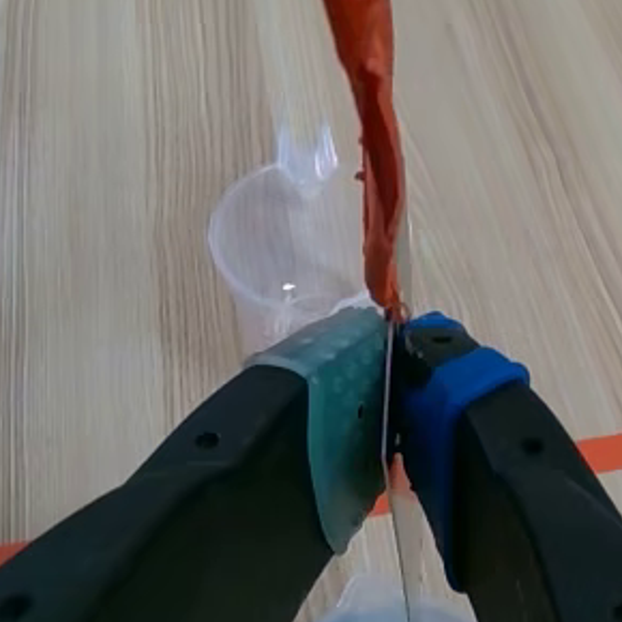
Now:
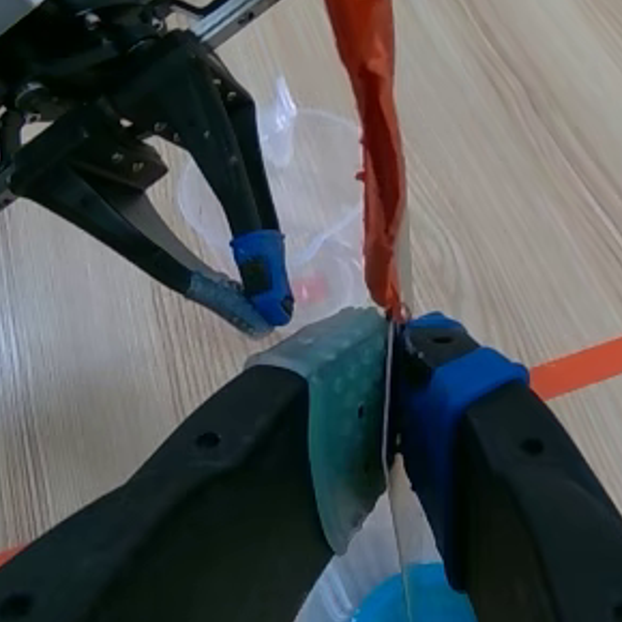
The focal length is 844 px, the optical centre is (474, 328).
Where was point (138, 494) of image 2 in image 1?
on the gripper
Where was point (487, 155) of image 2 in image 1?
[510, 223]
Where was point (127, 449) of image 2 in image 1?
[112, 464]
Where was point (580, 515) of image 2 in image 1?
on the gripper
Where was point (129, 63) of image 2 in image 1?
moved
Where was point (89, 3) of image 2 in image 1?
moved
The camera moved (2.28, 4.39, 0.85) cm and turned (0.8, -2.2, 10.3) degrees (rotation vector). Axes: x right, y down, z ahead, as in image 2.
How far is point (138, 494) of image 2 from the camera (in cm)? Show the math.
In image 1: it moves with the camera, so can't triangulate
Depth by eye ~ 7.8 cm
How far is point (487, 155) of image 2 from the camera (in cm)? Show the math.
In image 1: (510, 223)
Lens distortion: small
Corrected for the turn = (510, 223) rotated by (-0.8, 2.2, -10.3) degrees = (524, 227)
Disparity in y = 227 - 155 = 72 px
Pixels from centre = 227 - 328 = -101 px
Depth = (focal length * move down - pixels from centre * move ahead) / disparity = (844 * 4.39 - (-101) * 0.85) / 72 = (3705.16 - (-85.85)) / 72 = 3791.01 / 72 = 52.7 cm
